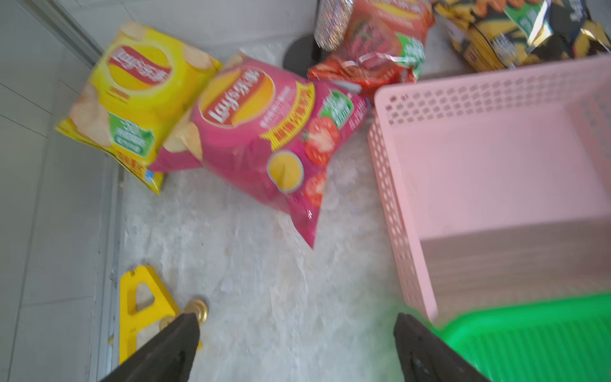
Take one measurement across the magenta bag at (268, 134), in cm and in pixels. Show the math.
True span: about 16.8 cm
Edge pixels: (196, 100), (328, 163)
Apparent span = sqrt((328 - 196)^2 + (163 - 100)^2) = 146 px
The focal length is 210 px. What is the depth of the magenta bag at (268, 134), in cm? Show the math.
Distance from the camera = focal length * true span / apparent span = 210 * 16.8 / 146 = 24.2 cm
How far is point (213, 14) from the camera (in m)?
0.362
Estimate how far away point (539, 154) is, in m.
0.314
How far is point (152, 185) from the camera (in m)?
0.291
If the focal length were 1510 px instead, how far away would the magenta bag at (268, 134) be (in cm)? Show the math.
Distance from the camera = focal length * true span / apparent span = 1510 * 16.8 / 146 = 173.8 cm
